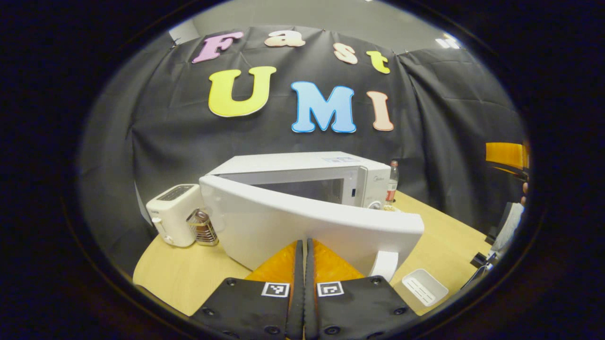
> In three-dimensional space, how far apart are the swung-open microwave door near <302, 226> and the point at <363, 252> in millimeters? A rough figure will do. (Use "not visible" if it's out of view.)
~71 millimeters
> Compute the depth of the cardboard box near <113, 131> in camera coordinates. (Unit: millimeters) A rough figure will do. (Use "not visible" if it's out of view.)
not visible
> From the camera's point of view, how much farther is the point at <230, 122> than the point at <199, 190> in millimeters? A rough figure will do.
~119 millimeters
